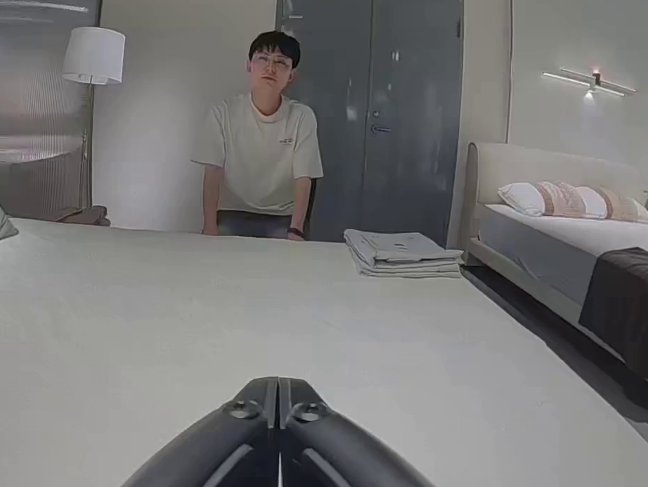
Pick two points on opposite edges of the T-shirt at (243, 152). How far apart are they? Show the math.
Physical size ≈ 45.8 cm
Edge pixels: (198, 148), (319, 159)
Size in the image = √((319 − 198)² + (159 − 148)²) = 121 px
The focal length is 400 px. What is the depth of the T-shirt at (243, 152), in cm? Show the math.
Distance = focal length × physical size ÷ size in the image = 400 × 45.8 ÷ 121 = 151.4 cm
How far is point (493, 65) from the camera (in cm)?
275.7
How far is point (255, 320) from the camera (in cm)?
73.8
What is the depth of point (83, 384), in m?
0.476
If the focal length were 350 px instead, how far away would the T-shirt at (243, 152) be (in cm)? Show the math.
Distance = focal length × physical size ÷ size in the image = 350 × 45.8 ÷ 121 = 132.5 cm
